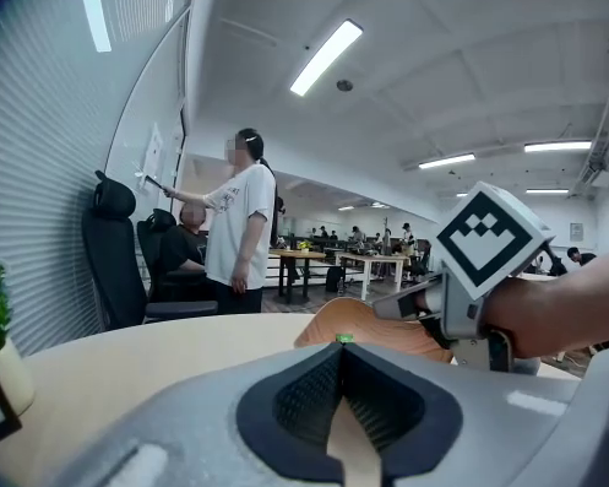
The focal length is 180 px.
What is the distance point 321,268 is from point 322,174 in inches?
73.76

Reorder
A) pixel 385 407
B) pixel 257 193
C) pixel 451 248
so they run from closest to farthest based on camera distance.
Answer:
pixel 385 407
pixel 451 248
pixel 257 193

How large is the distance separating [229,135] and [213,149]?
342mm

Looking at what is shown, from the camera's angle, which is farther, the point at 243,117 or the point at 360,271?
the point at 360,271

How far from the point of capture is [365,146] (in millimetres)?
3821

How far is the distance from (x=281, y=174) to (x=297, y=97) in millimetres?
1379

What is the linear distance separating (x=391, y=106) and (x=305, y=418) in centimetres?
378.1

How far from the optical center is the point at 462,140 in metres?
2.749

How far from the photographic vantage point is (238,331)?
39.1 cm

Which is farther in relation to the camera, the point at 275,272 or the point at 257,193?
the point at 275,272

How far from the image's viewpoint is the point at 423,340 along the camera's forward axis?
250 mm

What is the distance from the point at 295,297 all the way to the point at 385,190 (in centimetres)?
335.1

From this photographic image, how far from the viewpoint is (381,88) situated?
7.598 feet

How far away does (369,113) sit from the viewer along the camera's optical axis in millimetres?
2855

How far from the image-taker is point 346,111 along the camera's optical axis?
9.560ft

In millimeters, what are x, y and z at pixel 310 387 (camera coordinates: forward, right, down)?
(69, 1, 63)

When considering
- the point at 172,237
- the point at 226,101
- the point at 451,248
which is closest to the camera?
the point at 451,248

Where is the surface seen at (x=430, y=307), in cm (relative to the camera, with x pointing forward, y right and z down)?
(13.5, 11.1, 5.7)

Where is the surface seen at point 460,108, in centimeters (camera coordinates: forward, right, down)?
(209.5, 252.5, -240.4)

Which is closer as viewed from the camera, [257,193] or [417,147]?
[257,193]

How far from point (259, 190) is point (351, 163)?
133.24 inches

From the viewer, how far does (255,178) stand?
0.949 metres

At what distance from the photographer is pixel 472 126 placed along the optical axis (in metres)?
2.331
